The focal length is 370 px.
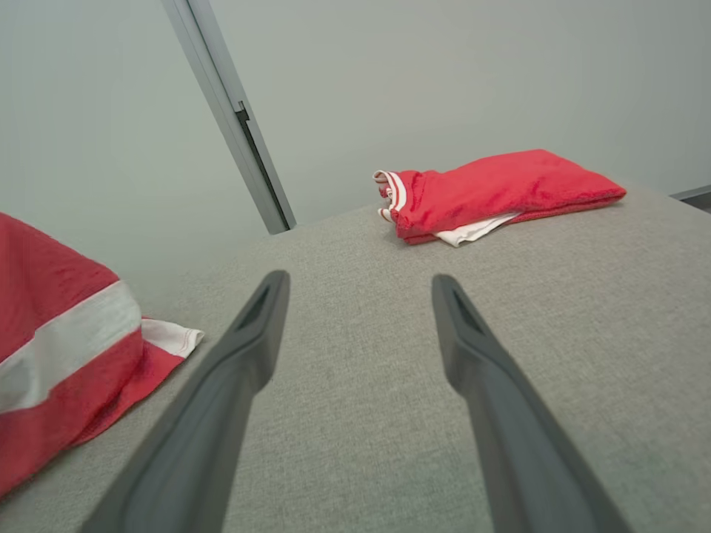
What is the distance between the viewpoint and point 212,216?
731 mm

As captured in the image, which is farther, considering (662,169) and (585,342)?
(662,169)

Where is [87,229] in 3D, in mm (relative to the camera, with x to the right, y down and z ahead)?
(-534, -74, 721)

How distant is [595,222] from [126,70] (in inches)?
28.00

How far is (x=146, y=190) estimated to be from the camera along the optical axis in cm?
69.3

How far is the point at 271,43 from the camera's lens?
58.7 cm

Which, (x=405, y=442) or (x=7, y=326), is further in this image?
(x=7, y=326)

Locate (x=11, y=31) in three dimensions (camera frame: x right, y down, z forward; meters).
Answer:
(-0.542, -0.370, 0.544)

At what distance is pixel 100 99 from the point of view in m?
0.607

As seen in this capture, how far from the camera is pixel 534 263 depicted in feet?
0.902

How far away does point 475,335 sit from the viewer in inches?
3.24

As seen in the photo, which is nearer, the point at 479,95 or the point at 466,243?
the point at 466,243

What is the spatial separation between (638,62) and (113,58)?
3.027 feet

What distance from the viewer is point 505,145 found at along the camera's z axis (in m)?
0.706

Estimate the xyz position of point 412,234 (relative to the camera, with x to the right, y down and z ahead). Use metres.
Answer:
(0.052, -0.030, 0.329)

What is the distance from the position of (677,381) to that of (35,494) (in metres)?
0.380

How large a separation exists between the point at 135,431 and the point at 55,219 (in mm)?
674

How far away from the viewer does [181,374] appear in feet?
0.894

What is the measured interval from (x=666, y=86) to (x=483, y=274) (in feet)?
2.386

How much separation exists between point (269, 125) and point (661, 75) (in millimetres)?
748

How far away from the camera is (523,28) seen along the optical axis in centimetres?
60.1

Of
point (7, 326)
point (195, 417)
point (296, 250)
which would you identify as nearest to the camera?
point (195, 417)

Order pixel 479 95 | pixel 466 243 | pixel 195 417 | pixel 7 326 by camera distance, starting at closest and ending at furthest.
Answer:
pixel 195 417
pixel 7 326
pixel 466 243
pixel 479 95
